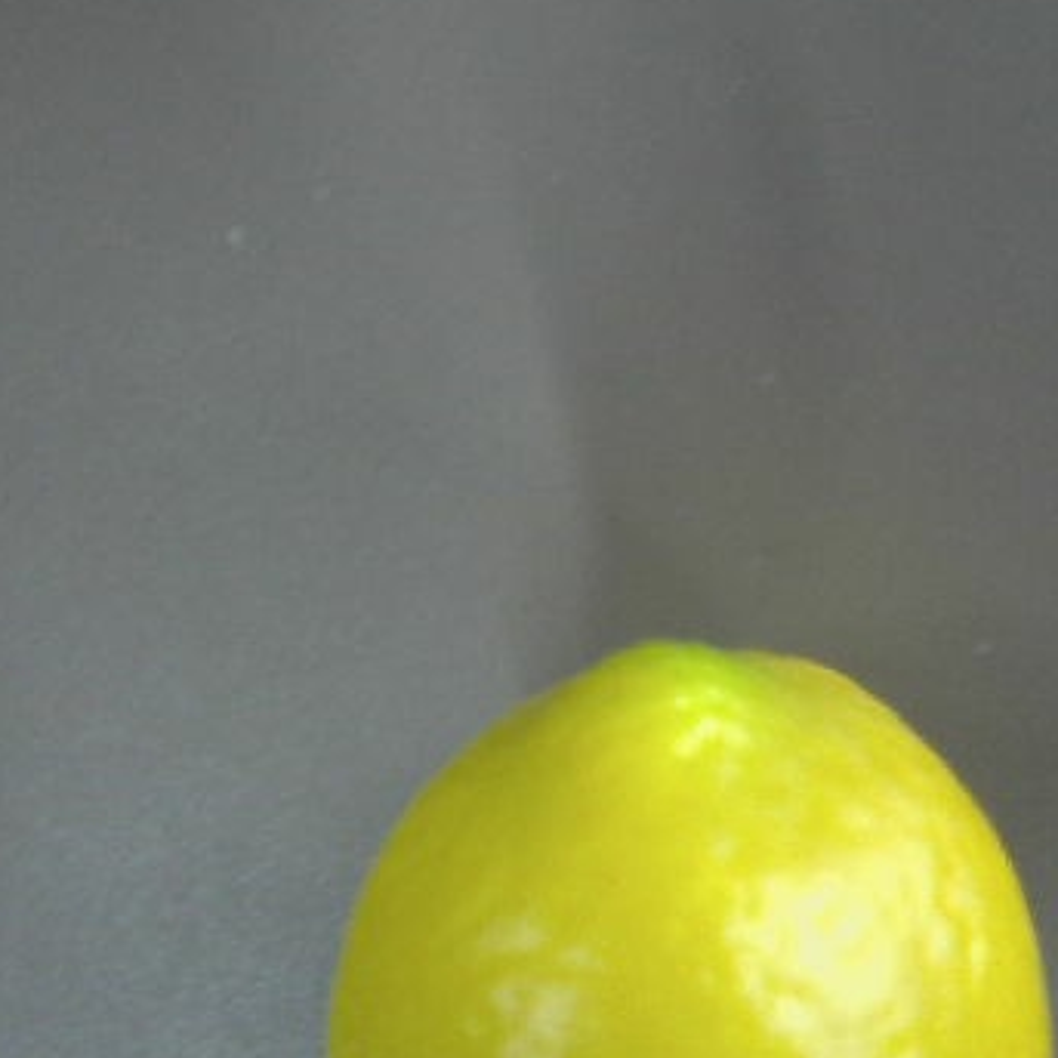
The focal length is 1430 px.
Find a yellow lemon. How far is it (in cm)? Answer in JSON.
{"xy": [695, 883], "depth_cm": 11.8}
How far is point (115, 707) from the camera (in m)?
0.179
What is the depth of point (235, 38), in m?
0.159
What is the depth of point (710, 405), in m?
0.161
